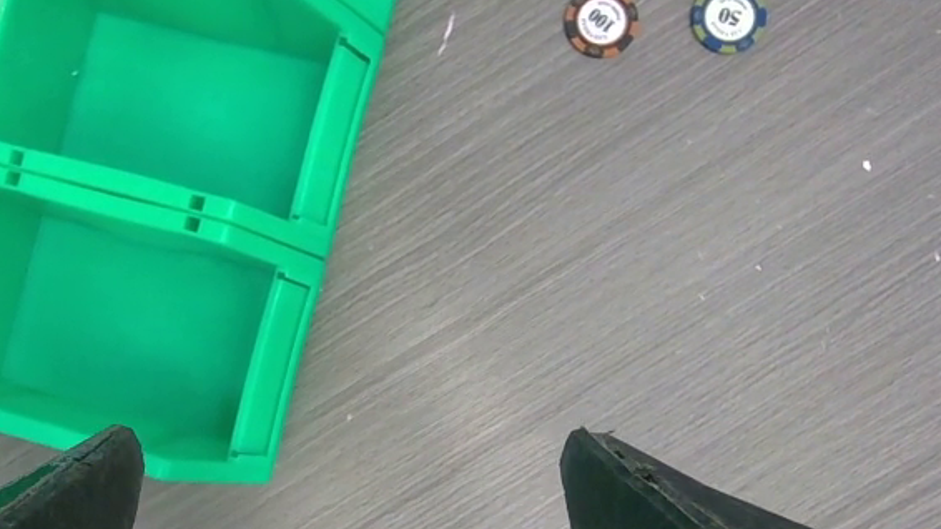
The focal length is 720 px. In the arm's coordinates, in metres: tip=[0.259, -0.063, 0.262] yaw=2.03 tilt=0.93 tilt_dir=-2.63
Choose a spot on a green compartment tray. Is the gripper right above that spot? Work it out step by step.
Green compartment tray: at (108, 311)
Where the gripper would land: (399, 412)
Gap right in the image ≈ -0.165 m
Gap up in the image ≈ 0.056 m
Image right, in the arm's axes = (cos(yaw), sin(yaw)) = (cos(2.03), sin(2.03)) = (-0.443, 0.896)
Image up, in the arm's axes = (-sin(yaw), cos(yaw)) = (-0.896, -0.443)
Move = gap right × image right + gap up × image up = -0.165 × (-0.443, 0.896) + 0.056 × (-0.896, -0.443) = (0.023, -0.173) m
New position = tip + move = (0.259, -0.063) + (0.023, -0.173) = (0.282, -0.236) m
Distance to move = √(0.023² + (-0.173)²) = 0.175 m
Lined up (within 0.02 m)? 0.175 ≥ 0.02, so no
